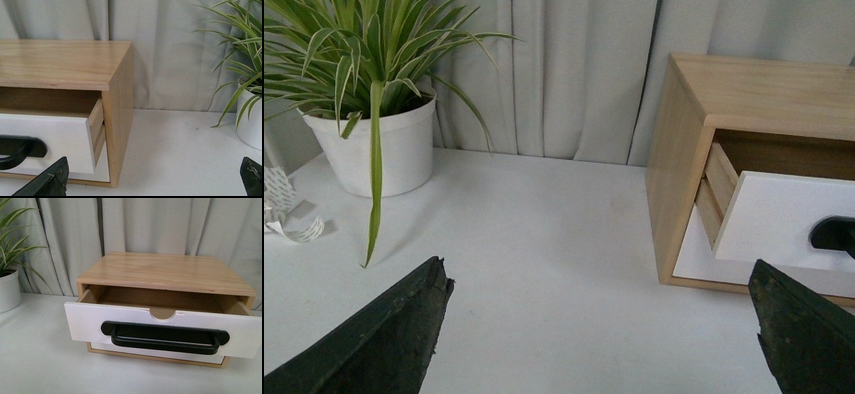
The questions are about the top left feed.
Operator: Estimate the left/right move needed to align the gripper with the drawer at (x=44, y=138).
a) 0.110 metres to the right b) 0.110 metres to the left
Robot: b
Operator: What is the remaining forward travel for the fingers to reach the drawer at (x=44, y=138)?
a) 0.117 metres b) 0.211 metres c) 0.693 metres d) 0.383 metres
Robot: a
